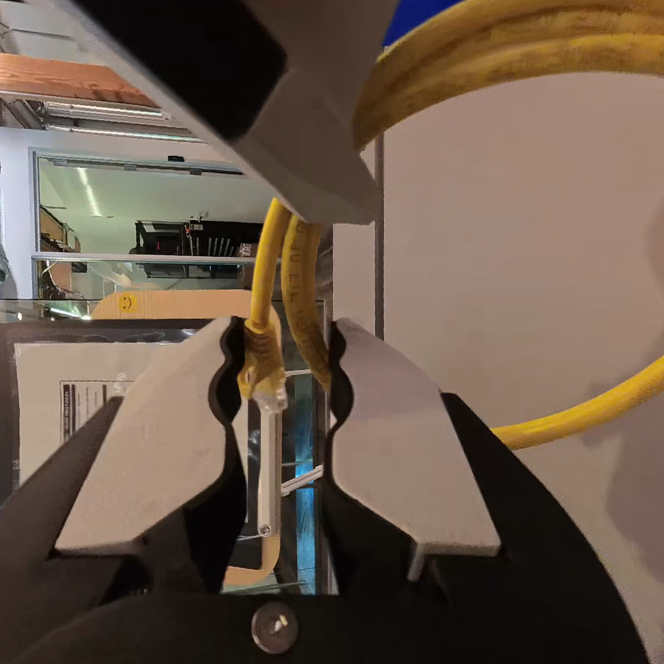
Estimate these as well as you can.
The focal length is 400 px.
sensor-to-framed sign near (x=60, y=388) distance ... 437 millimetres
closest to lens, the surface at (x=544, y=246) or the surface at (x=38, y=482) ... the surface at (x=38, y=482)
the surface at (x=86, y=298) distance from viewpoint ... 4564 millimetres
farther object (the surface at (x=567, y=334) | the surface at (x=413, y=411)) ... the surface at (x=567, y=334)
viewer distance to the surface at (x=494, y=70) ... 86 millimetres
depth reading for the surface at (x=255, y=542) ... 433 millimetres
